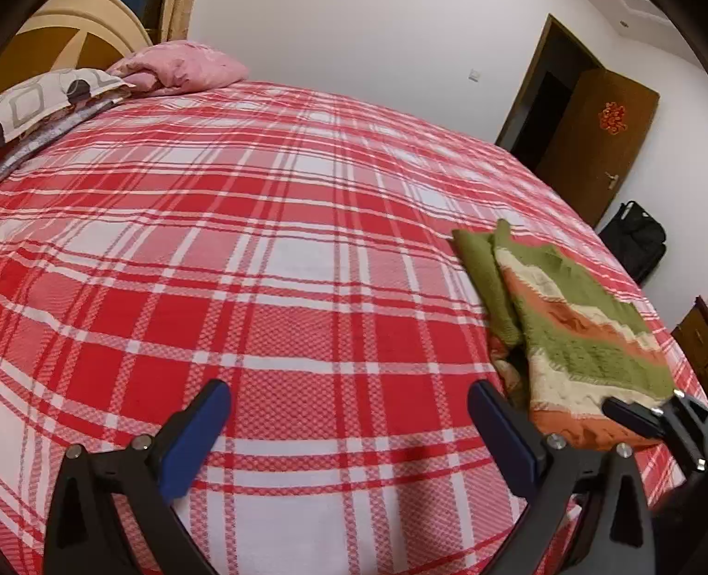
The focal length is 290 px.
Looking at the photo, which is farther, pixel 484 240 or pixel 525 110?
pixel 525 110

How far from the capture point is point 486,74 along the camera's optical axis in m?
1.555

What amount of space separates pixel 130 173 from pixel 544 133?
433.2 centimetres

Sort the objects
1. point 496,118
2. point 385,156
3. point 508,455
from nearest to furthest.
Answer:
point 508,455
point 385,156
point 496,118

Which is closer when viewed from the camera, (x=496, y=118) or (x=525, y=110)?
(x=496, y=118)

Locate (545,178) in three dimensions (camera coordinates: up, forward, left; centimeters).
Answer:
(113.5, 228.5, -196.9)

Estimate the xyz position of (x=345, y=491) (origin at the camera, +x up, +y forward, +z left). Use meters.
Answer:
(-0.083, 0.094, 0.003)

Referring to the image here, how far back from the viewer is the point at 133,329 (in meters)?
0.114

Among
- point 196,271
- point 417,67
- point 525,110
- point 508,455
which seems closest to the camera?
point 508,455

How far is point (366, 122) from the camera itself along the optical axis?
0.607 m

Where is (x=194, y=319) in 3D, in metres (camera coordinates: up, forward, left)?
(-0.016, 0.132, 0.084)

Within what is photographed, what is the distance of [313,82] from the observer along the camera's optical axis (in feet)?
4.816

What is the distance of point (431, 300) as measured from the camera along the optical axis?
7.92 inches

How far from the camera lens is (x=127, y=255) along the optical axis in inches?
5.76

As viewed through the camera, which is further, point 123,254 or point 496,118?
point 496,118

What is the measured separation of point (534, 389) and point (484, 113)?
241.3 centimetres

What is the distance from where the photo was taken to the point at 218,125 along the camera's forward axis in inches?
14.18

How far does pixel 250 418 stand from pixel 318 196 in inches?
8.45

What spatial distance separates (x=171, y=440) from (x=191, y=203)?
205 mm

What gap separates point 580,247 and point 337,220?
57.1 cm

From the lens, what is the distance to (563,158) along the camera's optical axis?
2.012 m

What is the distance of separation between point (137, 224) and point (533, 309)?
32.6 cm

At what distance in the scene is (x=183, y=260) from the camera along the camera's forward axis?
0.159 metres
